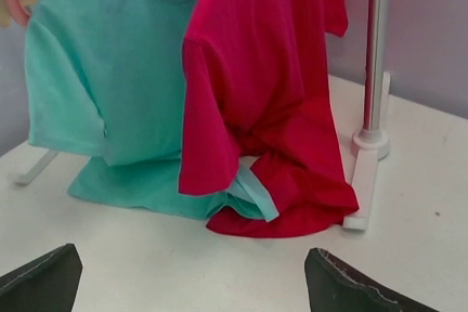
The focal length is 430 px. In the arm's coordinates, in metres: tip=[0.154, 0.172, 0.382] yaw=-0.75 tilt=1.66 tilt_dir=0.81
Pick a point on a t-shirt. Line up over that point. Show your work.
T-shirt: pixel (106, 29)
Going straight down, the gripper lands: below the image
Offset right in the image ≈ -0.135 m
Offset up in the image ≈ 0.422 m
Image right, in the arm's axes = (cos(yaw), sin(yaw)) = (cos(-0.75), sin(-0.75)) = (0.732, -0.682)
Image up, in the arm's axes = (-sin(yaw), cos(yaw)) = (0.682, 0.732)
Move = offset right × image right + offset up × image up = -0.135 × (0.732, -0.682) + 0.422 × (0.682, 0.732) = (0.189, 0.401) m
Goal = tip + move = (0.154, 0.172) + (0.189, 0.401) = (0.343, 0.573) m
Distance to move = √(0.189² + 0.401²) = 0.443 m
Lined up already (within 0.02 m)? 0.443 ≥ 0.02, so no
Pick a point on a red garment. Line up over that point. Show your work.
Red garment: pixel (268, 5)
Going straight down, the gripper lands: below the image
Offset right in the image ≈ 0.060 m
Offset up in the image ≈ 0.408 m
Image right, in the arm's axes = (cos(yaw), sin(yaw)) = (cos(-0.75), sin(-0.75)) = (0.732, -0.682)
Image up, in the arm's axes = (-sin(yaw), cos(yaw)) = (0.682, 0.732)
Move = offset right × image right + offset up × image up = 0.060 × (0.732, -0.682) + 0.408 × (0.682, 0.732) = (0.322, 0.258) m
Goal = tip + move = (0.154, 0.172) + (0.322, 0.258) = (0.476, 0.430) m
Distance to move = √(0.322² + 0.258²) = 0.413 m
Lined up already (within 0.02 m)? 0.413 ≥ 0.02, so no
